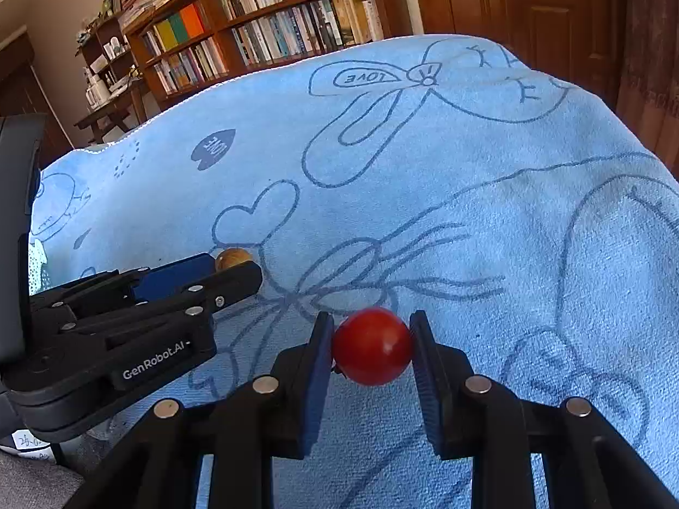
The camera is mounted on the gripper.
| the glossy red fruit at (372, 346) observed depth (meters) | 0.108 |
| the glossy red fruit at (372, 346) breadth (meters) | 0.027 |
